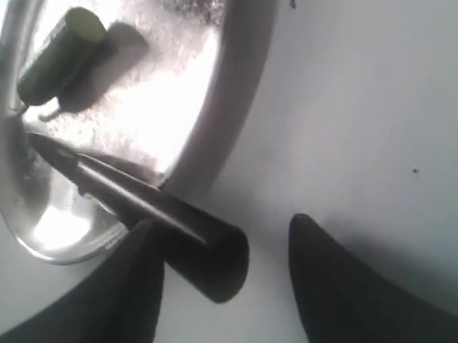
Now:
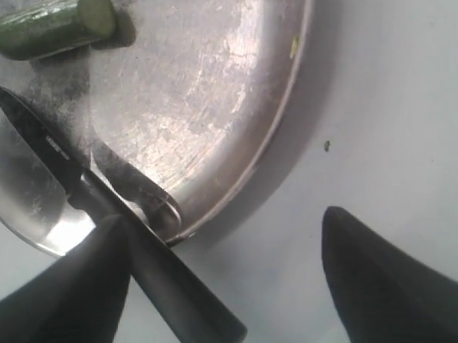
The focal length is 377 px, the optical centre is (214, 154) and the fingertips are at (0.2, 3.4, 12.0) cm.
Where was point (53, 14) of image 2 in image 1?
[53, 39]
